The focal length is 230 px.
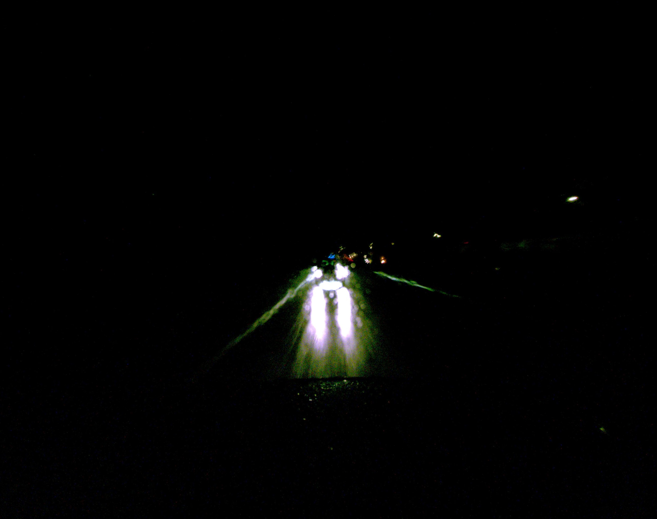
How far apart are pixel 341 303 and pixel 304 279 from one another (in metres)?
8.47

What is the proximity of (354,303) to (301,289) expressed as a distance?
4932 mm

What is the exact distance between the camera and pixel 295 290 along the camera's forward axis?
12014 millimetres

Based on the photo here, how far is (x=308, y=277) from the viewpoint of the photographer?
19.5 meters

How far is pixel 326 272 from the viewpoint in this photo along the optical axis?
12937 mm

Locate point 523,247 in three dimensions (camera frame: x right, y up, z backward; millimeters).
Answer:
(16968, 1294, -20249)

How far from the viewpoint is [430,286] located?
39.2 feet

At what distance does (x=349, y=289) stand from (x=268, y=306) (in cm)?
578

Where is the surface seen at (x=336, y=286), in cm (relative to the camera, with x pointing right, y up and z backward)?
(40, -137, -1294)

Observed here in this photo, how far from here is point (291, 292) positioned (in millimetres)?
10952

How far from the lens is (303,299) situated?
32.1ft

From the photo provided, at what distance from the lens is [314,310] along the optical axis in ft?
25.2

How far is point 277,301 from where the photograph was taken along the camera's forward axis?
8.50 meters

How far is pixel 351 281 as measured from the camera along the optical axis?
16.4 meters

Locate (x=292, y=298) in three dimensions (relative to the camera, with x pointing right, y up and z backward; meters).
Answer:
(-1.61, -1.57, -10.02)

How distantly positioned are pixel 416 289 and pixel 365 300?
13.9 ft
